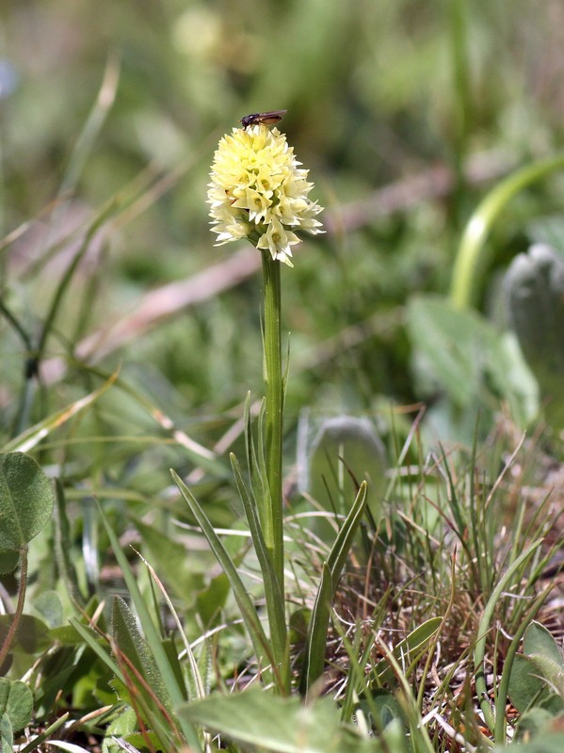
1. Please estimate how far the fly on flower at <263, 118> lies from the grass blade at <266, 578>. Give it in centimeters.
Somewhere around 7.7 centimeters.
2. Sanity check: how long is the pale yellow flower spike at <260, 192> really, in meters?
Roughly 0.024 meters at its longest.
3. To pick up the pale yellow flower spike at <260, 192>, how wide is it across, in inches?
roughly 0.7 inches
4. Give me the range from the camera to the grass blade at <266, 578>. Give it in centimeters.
That's 19.4 centimeters.
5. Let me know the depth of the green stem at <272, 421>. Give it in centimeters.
Maybe 19.7 centimeters.
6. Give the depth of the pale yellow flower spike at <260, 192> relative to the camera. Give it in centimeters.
Its depth is about 18.6 centimeters.
